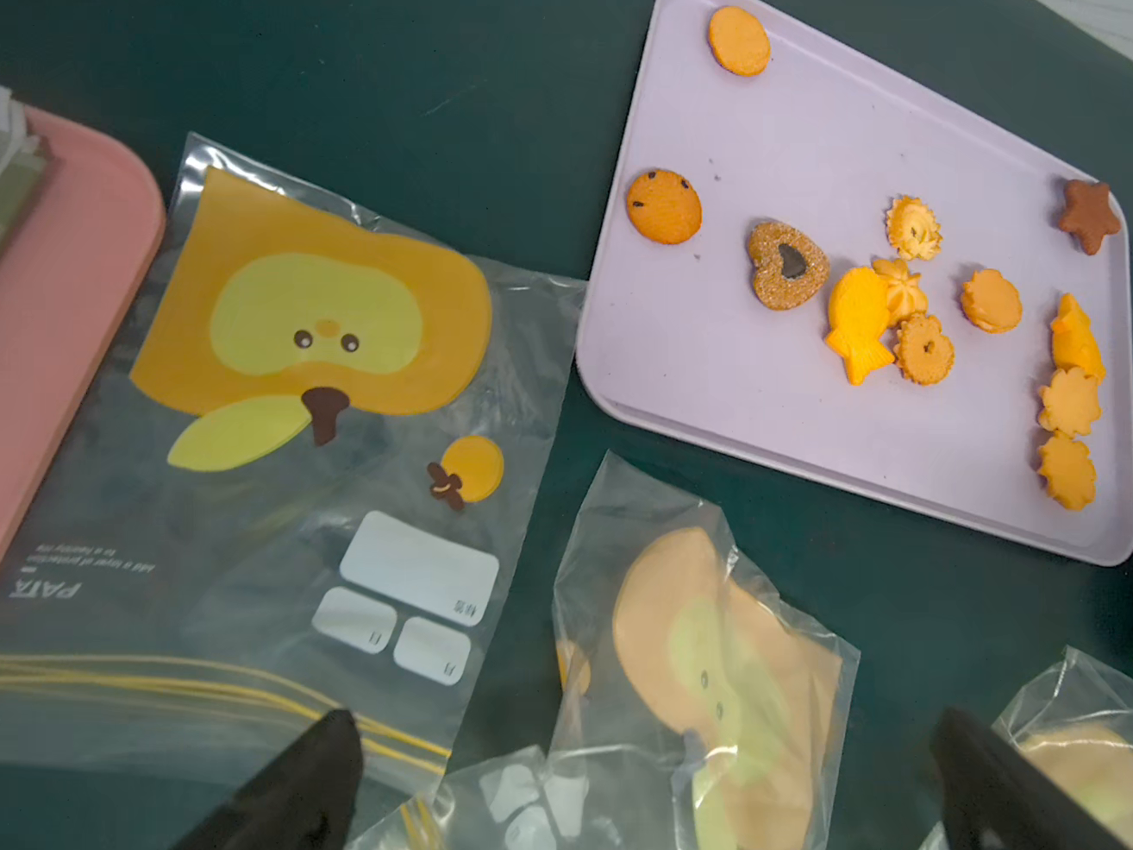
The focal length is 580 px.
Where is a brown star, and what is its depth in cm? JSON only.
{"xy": [1092, 223], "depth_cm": 41.1}
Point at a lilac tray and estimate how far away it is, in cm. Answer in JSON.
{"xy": [804, 144], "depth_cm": 36.1}
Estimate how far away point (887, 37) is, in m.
0.405
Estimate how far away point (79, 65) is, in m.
0.246
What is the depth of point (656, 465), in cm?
29.0
